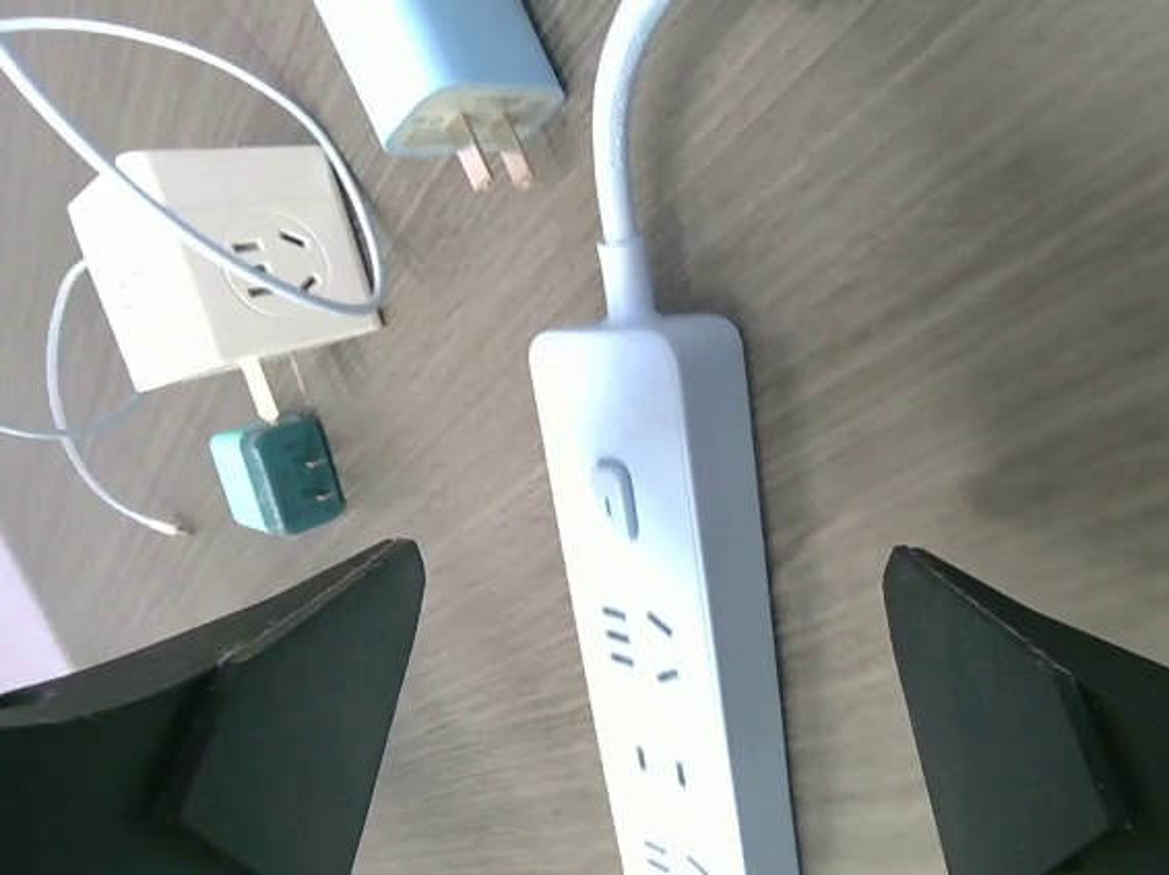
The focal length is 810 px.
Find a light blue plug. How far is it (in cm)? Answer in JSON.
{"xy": [436, 62], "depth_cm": 15.7}
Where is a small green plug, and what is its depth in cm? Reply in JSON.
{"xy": [279, 479], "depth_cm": 29.5}
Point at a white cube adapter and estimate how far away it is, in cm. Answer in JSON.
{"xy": [155, 294], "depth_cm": 22.1}
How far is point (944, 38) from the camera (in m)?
0.133
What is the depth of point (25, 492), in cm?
65.7
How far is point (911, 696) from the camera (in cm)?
13.2
